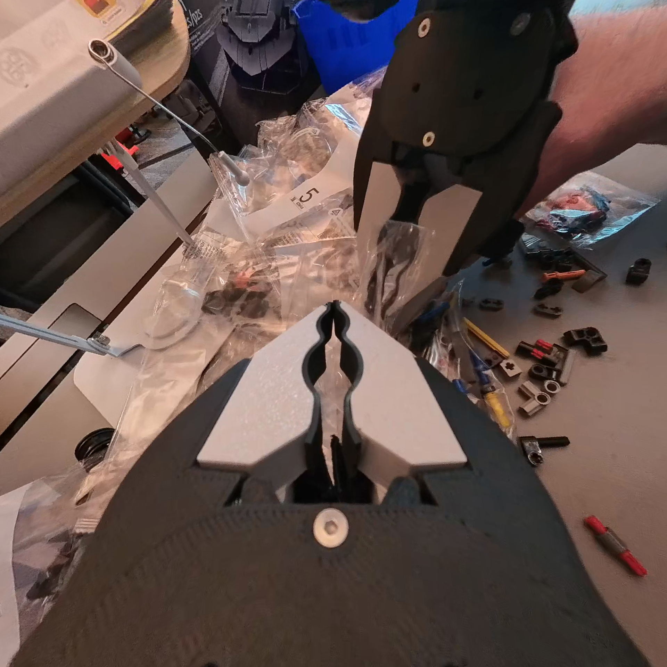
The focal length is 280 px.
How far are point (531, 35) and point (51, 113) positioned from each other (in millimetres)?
224

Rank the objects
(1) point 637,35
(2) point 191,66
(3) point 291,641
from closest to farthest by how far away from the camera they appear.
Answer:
(3) point 291,641 → (1) point 637,35 → (2) point 191,66

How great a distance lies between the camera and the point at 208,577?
43mm

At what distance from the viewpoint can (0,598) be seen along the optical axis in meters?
0.153

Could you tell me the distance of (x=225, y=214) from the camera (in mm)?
308

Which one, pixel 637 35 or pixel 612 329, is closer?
pixel 637 35

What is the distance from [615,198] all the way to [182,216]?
19.06 inches

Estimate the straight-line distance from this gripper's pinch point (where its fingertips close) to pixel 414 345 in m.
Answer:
0.075

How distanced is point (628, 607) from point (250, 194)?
0.391 m

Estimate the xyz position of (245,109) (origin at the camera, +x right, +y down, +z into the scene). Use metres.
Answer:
(-0.124, -0.315, 0.395)

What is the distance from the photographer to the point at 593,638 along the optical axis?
0.134 ft

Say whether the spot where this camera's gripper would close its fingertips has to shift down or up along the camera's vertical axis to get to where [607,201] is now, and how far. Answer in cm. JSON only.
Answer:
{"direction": "up", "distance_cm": 8.5}

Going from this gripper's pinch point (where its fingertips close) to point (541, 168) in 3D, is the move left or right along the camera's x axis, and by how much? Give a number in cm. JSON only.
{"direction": "right", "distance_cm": 10.0}

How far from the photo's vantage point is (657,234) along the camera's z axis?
19.1cm

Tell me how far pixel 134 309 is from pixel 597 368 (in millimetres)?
427

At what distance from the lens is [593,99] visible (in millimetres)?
122

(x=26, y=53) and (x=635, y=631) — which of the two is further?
(x=26, y=53)

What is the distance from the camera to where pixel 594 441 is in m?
0.150

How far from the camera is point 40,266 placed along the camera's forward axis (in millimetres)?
918

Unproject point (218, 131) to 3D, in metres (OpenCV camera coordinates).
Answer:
(-0.161, -0.282, 0.391)

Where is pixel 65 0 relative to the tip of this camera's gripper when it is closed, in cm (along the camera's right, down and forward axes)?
(-14.7, -16.7, 0.1)

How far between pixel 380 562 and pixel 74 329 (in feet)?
1.506

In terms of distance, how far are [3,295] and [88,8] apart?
112.6cm

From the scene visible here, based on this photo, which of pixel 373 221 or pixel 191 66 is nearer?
pixel 373 221

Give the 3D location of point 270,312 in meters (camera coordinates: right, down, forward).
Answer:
(-0.055, -0.018, 0.246)

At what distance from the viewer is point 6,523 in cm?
16.8

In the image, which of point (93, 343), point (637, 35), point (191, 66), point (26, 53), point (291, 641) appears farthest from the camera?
point (191, 66)
